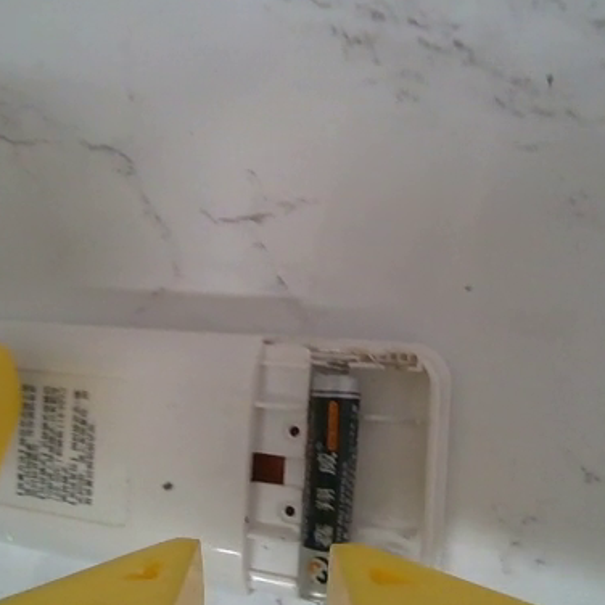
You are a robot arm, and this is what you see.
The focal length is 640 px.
If the gripper visits the printed label at pixel 57,444 and then comes home, is the homeward part of the trip rightward as seen from the wrist camera? Yes.
In pixel coordinates, is x of the printed label at pixel 57,444 minus x of the white remote at pixel 150,420 negative or positive? Negative.
